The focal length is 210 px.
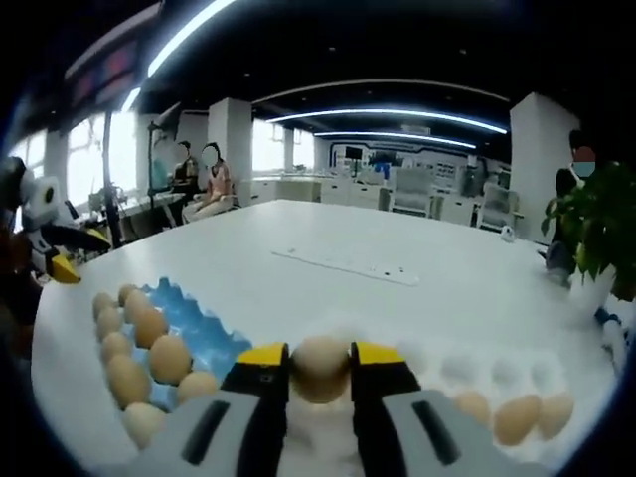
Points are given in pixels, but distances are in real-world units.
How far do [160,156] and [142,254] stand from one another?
4.745 feet

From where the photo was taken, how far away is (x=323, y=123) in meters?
5.801

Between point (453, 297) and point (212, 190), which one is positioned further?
point (212, 190)

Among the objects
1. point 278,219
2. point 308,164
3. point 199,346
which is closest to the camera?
point 199,346

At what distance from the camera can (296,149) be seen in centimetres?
581.9

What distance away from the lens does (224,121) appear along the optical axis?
3312 millimetres

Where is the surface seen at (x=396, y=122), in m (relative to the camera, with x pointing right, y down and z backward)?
(2.234, -3.650, -5.131)

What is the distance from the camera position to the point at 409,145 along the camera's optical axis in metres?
5.745

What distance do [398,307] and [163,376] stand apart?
280 millimetres

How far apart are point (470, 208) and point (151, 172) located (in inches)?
126.15

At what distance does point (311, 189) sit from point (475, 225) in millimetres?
2696

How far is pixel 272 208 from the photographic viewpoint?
0.878 meters

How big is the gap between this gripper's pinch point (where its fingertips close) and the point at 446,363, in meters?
0.144

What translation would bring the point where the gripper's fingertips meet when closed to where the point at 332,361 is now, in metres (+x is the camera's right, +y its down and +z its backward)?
(-0.005, 0.005, 0.031)

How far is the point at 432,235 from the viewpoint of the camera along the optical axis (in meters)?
0.578

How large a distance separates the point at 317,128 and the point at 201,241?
6533 millimetres

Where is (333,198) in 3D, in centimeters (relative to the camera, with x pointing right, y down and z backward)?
(16.3, -60.7, -262.6)

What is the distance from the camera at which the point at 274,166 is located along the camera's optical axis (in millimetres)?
5739

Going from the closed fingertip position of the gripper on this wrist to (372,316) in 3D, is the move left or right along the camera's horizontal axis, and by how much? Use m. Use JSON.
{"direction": "right", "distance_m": 0.054}

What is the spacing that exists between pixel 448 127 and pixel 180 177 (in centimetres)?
648.4

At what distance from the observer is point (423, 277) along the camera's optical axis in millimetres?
340

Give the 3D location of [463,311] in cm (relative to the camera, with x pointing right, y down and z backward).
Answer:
(20.8, 9.6, -24.1)

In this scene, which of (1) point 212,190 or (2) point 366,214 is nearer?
(2) point 366,214

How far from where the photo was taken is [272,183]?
3.008 m

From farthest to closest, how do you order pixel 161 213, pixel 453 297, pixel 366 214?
pixel 161 213
pixel 366 214
pixel 453 297

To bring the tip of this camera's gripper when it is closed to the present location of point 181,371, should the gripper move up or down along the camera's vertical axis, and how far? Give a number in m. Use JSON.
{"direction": "down", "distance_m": 0.037}

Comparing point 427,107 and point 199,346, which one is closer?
point 199,346
